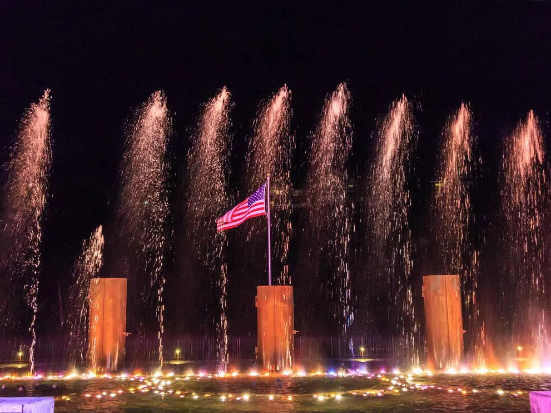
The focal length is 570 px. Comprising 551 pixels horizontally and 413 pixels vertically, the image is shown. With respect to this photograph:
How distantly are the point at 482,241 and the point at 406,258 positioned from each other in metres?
4.56

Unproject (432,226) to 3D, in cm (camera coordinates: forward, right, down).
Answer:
(3461, 949, 121)

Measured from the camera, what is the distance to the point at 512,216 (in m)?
34.6

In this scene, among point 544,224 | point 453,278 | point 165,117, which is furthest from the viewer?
point 544,224

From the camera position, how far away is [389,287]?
107ft

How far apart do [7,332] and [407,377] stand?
78.5 feet

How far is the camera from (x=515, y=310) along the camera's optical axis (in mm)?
29768

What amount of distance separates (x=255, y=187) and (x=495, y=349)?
1681 cm

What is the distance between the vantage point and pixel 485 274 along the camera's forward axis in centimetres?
3220

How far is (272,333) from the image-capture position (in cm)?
1595

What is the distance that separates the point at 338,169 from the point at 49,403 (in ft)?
87.4

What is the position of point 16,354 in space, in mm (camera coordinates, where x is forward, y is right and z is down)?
(20674, -9377, 5353)

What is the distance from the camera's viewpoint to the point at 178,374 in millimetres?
15129

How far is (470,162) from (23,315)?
88.3 feet

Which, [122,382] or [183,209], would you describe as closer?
[122,382]

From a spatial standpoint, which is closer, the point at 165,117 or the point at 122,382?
the point at 122,382

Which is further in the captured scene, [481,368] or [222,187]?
[222,187]

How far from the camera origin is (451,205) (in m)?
37.8

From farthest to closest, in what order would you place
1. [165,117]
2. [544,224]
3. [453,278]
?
[544,224], [165,117], [453,278]

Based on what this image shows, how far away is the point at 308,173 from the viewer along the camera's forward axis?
113 ft

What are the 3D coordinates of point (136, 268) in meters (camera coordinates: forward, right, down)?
(33.89, -8.24, 3.69)

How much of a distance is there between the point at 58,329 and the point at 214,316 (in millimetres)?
8338

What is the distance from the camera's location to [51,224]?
3523 centimetres
